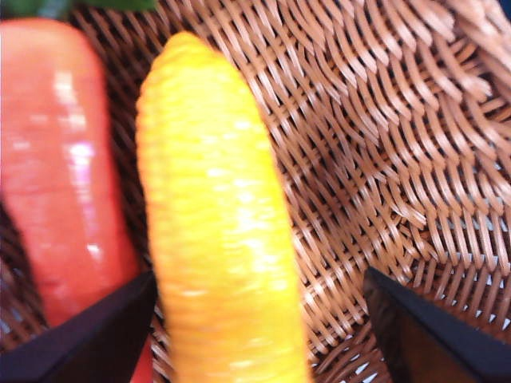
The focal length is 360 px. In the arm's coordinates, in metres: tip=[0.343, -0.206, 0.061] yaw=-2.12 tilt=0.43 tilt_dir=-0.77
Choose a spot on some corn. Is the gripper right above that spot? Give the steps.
Corn: pixel (219, 231)
Where the gripper would land: (264, 279)
Offset right in the picture ≈ -0.015 m
Offset up in the picture ≈ 0.018 m
Picture right, in the arm's axes = (cos(yaw), sin(yaw)) = (cos(-2.12), sin(-2.12)) = (-0.522, -0.853)
Picture up, in the arm's axes = (-sin(yaw), cos(yaw)) = (0.853, -0.522)
Move = offset right * picture right + offset up * picture up = -0.015 * (-0.522, -0.853) + 0.018 * (0.853, -0.522) = (0.023, 0.003) m
New position = tip + move = (0.343, -0.206) + (0.023, 0.003) = (0.366, -0.203) m
Distance to move = sqrt(0.023^2 + 0.003^2) = 0.023 m
Lined up (within 0.02 m)? 0.023 >= 0.02, so no
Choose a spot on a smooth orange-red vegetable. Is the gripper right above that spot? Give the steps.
Smooth orange-red vegetable: pixel (56, 167)
Where the gripper would land: (264, 279)
Offset right in the picture ≈ -0.062 m
Offset up in the picture ≈ 0.036 m
Picture right, in the arm's axes = (cos(yaw), sin(yaw)) = (cos(-2.12), sin(-2.12)) = (-0.522, -0.853)
Picture up, in the arm's axes = (-sin(yaw), cos(yaw)) = (0.853, -0.522)
Move = offset right * picture right + offset up * picture up = -0.062 * (-0.522, -0.853) + 0.036 * (0.853, -0.522) = (0.063, 0.034) m
New position = tip + move = (0.343, -0.206) + (0.063, 0.034) = (0.406, -0.172) m
Distance to move = sqrt(0.063^2 + 0.034^2) = 0.072 m
Lined up (within 0.02 m)? 0.072 >= 0.02, so no
